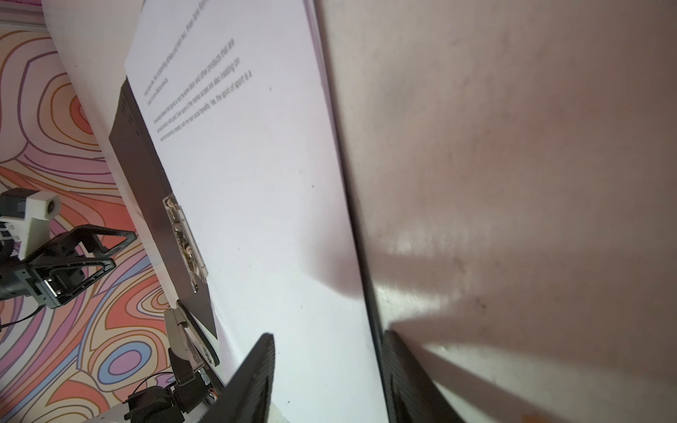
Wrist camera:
larger camera distance point x=407, y=311 or point x=526, y=100: point x=407, y=311
range to point x=232, y=372: 355 mm
sensor-to-point x=258, y=129 distance: 100 mm
range point x=526, y=100 to point x=258, y=129: 87 mm
distance from camera to point x=443, y=258: 67 mm
distant one of point x=324, y=263, point x=458, y=348: point x=324, y=263
range point x=232, y=372 to point x=407, y=311: 375 mm
3D dist point x=458, y=348 to point x=324, y=263: 55 mm
